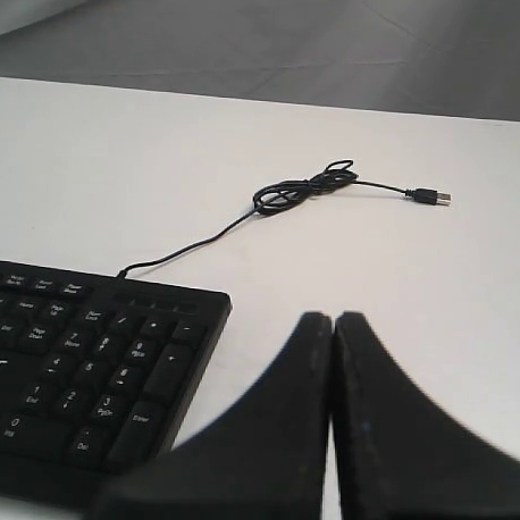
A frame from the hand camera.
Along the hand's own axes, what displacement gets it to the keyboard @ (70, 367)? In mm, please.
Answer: Left 126 mm; down 91 mm; forward 139 mm.
